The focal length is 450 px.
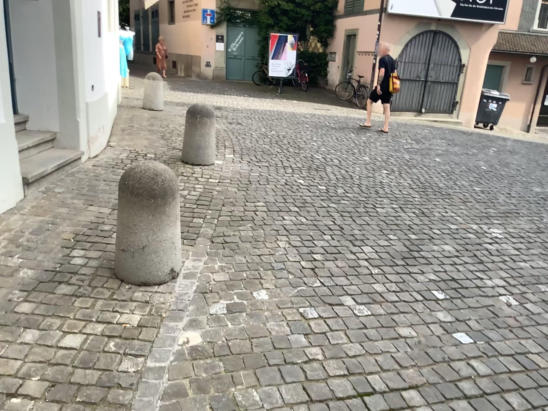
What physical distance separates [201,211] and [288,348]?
76.1 inches

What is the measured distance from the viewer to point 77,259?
285 centimetres

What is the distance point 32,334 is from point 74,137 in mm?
2945

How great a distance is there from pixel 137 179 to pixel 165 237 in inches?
14.6

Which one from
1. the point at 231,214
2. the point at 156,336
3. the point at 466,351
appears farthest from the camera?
the point at 231,214

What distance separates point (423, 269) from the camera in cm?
329

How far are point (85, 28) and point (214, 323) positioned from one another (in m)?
3.57

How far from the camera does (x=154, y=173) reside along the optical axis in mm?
2551

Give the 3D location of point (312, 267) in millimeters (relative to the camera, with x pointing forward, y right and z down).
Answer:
(3107, 294, 422)

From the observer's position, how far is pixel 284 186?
191 inches

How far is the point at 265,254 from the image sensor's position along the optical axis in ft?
10.6

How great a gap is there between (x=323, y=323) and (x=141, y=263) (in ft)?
3.56

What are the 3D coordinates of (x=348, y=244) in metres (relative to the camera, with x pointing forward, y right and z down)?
(3.58, 0.62, 0.30)

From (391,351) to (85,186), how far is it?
3083mm

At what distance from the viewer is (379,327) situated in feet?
8.20

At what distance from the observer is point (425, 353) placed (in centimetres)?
233

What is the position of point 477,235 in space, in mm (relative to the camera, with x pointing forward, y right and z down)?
(4141, 1892, 271)

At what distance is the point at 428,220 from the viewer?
436 cm

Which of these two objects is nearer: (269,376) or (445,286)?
(269,376)

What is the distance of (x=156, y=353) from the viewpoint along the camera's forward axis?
2.09m

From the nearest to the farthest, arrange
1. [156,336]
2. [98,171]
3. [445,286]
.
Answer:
[156,336] → [445,286] → [98,171]
